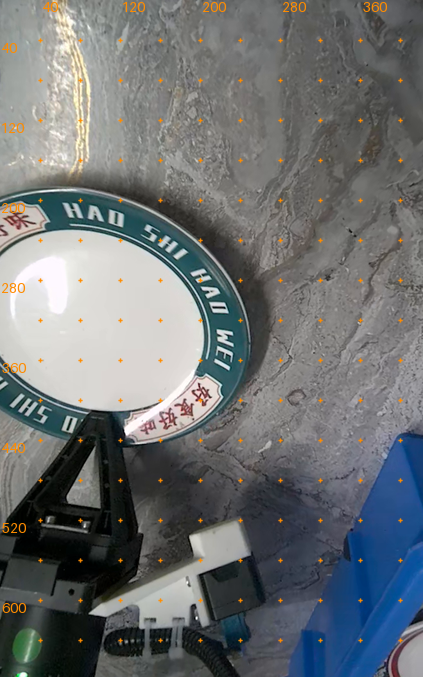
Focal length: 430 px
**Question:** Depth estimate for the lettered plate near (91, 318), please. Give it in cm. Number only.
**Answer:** 26.6

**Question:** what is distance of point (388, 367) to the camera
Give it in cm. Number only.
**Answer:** 27.2

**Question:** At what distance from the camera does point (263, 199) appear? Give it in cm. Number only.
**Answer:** 22.2

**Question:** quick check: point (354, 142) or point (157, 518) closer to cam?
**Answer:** point (354, 142)

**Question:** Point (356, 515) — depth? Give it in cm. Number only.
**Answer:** 35.2

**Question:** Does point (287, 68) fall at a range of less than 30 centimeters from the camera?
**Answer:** yes

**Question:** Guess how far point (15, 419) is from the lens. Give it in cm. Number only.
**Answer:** 30.9

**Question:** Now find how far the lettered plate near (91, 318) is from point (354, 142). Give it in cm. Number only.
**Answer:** 17.0

